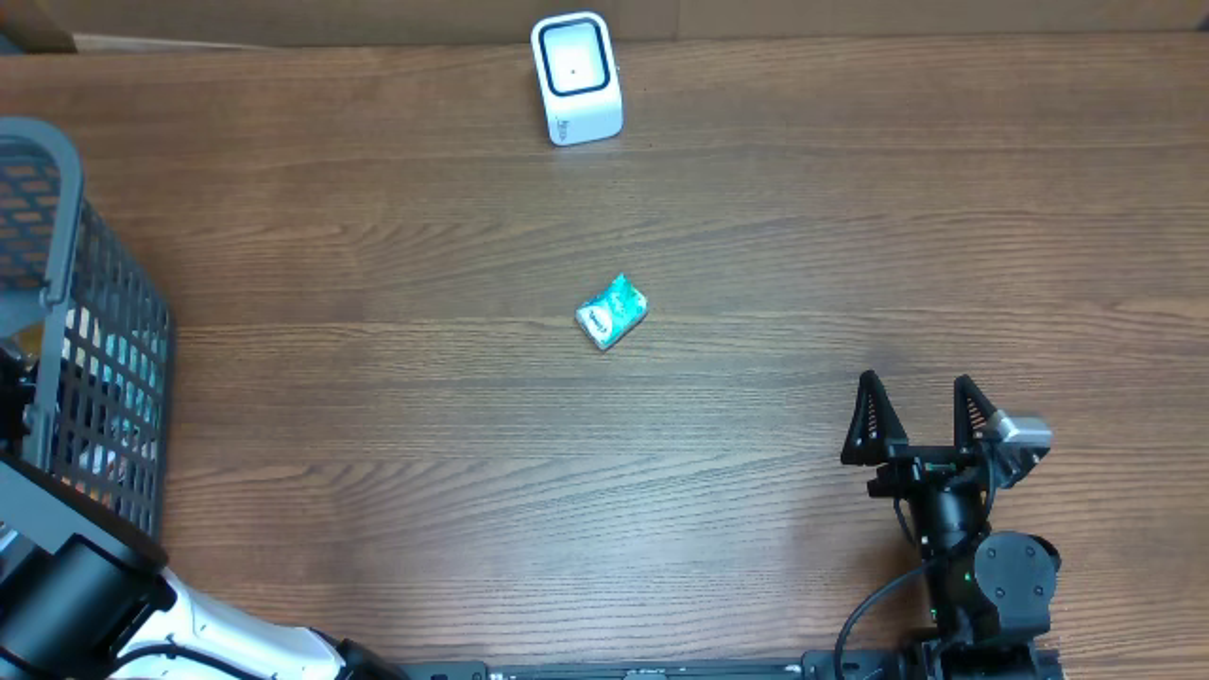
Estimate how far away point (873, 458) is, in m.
0.691
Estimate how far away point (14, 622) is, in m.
0.462
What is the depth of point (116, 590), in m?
0.484
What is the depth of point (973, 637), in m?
0.620
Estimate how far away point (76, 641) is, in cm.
47.8
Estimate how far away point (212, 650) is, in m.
0.559
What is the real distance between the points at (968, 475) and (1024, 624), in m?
0.138
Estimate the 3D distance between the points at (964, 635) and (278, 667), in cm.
49.4
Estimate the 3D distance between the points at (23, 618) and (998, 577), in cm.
59.6
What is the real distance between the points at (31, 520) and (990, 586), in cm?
59.0
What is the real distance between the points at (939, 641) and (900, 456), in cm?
14.1
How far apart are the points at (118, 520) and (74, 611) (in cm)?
5.6
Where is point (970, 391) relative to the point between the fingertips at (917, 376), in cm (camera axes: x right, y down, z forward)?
4.7, 1.3, 0.1
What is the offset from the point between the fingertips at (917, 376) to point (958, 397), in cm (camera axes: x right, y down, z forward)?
4.2, 1.9, 1.5
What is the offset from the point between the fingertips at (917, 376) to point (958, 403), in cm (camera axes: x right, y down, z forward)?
4.2, 2.4, 1.5
